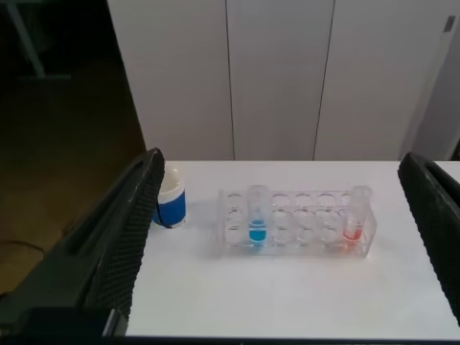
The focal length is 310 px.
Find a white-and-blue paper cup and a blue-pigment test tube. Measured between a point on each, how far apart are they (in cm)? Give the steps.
White-and-blue paper cup: at (172, 197), depth ≈ 48.7 cm
Blue-pigment test tube: at (259, 197), depth ≈ 44.9 cm
Difference in the image plane ≈ 13.6 cm
Depth difference = 48.7 − 44.9 = 3.8 cm
Straight-line distance = √(difference in the image plane² + depth difference²) = √(13.6² + 3.8²) = 14.1 cm
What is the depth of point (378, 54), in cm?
107.8
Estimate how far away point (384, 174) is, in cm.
63.5
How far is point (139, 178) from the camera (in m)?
0.096
